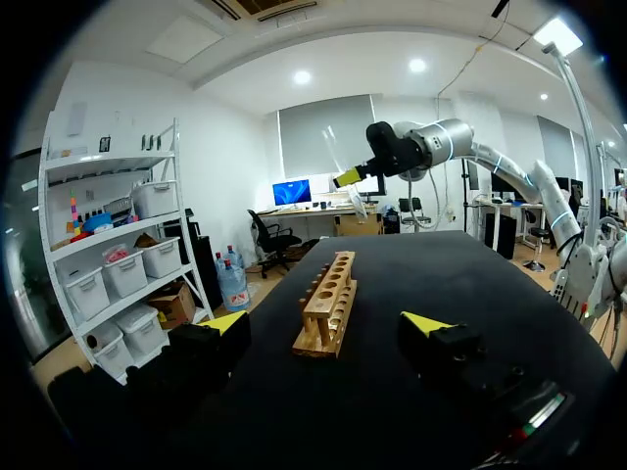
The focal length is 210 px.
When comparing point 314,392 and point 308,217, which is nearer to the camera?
point 314,392

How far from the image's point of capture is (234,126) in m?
2.351

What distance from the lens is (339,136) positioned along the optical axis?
2716 millimetres

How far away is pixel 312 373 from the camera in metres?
0.236

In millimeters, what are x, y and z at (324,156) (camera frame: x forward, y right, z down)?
(2875, 21, -1226)

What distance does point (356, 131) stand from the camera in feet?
8.634

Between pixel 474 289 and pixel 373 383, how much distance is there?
0.329m

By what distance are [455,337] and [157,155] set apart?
1689 millimetres

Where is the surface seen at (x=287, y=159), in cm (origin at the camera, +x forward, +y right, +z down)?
(305.2, -56.4, -126.5)

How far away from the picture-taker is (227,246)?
8.007ft

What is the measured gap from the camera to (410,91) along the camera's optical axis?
6.904 feet

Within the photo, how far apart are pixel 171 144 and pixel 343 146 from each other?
7.317ft

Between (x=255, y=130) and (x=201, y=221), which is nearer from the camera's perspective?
(x=201, y=221)

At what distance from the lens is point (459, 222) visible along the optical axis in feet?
8.381

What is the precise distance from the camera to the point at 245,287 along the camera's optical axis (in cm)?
179.8

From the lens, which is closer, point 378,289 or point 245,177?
point 378,289

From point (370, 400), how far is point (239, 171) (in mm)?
2914

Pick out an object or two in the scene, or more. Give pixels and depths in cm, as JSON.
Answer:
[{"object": "rack", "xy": [328, 305], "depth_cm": 26.3}]
